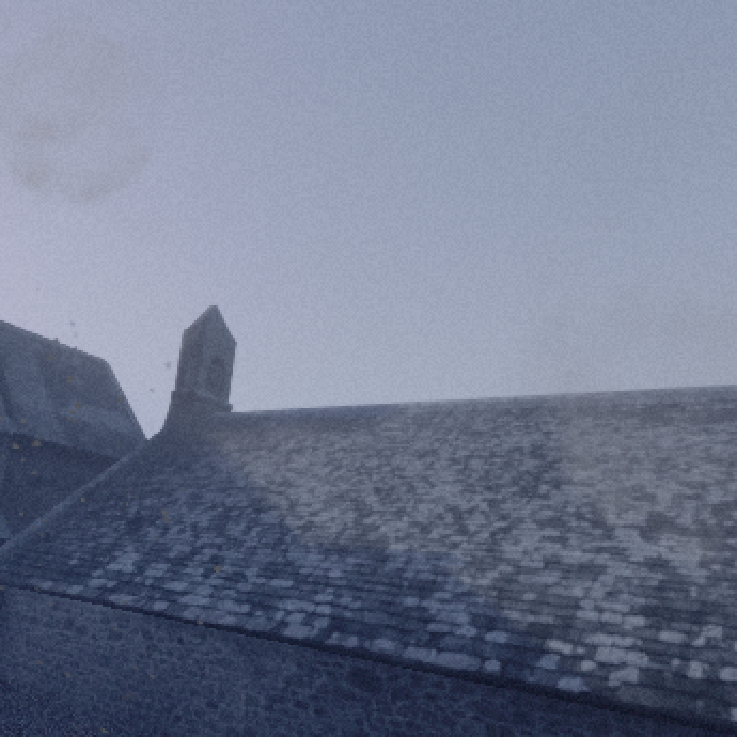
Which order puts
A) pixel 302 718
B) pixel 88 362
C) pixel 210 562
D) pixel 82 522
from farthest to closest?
pixel 88 362 > pixel 82 522 > pixel 210 562 > pixel 302 718

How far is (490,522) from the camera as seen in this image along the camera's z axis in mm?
13465

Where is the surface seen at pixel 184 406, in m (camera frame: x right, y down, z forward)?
(-6.47, 1.46, 23.37)

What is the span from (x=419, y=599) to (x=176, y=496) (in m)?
9.12

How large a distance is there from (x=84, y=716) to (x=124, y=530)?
5.56 m

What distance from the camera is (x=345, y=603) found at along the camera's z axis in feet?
40.2

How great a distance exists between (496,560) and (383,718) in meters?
3.47

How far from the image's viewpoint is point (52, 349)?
2592 centimetres

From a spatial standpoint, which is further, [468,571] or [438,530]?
[438,530]

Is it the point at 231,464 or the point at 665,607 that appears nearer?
the point at 665,607

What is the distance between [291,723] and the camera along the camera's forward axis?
1140cm

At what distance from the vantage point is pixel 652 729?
8.85m

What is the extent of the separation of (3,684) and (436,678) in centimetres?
1128

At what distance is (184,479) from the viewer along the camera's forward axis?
63.3ft

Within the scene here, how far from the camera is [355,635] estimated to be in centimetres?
1137

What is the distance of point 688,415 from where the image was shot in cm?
1566

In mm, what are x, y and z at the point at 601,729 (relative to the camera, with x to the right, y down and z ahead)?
(3159, 4972, 9116)

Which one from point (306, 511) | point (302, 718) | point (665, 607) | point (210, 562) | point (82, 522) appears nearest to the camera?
point (665, 607)

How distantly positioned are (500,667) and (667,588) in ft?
9.44

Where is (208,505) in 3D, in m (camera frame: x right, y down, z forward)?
(-4.27, 3.69, 17.41)

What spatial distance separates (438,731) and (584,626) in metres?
2.75

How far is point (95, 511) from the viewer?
19.0 metres
